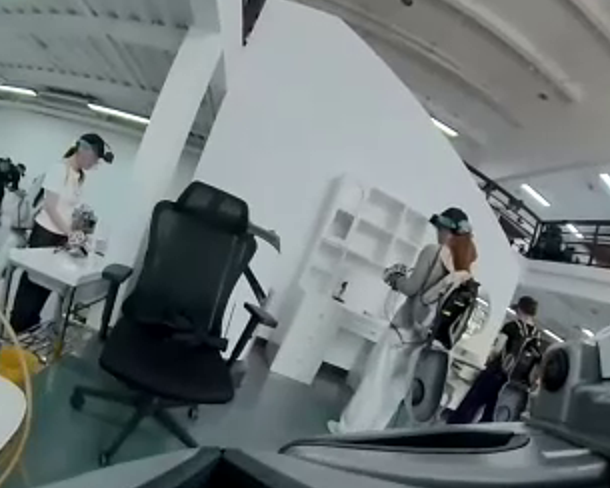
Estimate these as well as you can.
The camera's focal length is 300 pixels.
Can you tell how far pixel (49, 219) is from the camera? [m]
1.516 metres

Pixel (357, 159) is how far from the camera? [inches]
123.0 inches

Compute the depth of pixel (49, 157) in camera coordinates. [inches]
149.4 inches

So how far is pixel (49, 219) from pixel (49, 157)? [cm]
357.3 centimetres

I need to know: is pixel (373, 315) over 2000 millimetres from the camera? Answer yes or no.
Yes

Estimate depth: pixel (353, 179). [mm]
2967 millimetres

